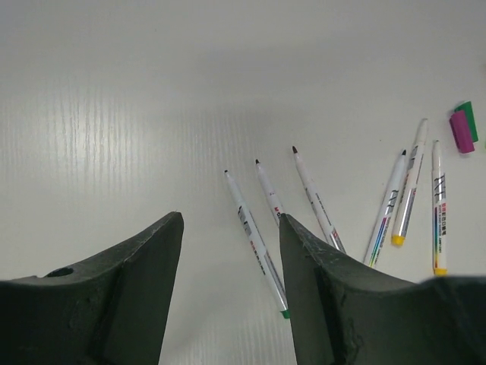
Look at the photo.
Which way must the green cap at (x=466, y=106) move to reach the white pen at (x=329, y=231), left or right?
left
To get to the white pen at (x=329, y=231), what vertical direction in the photo does the green cap at (x=466, y=106) need to move in?
down
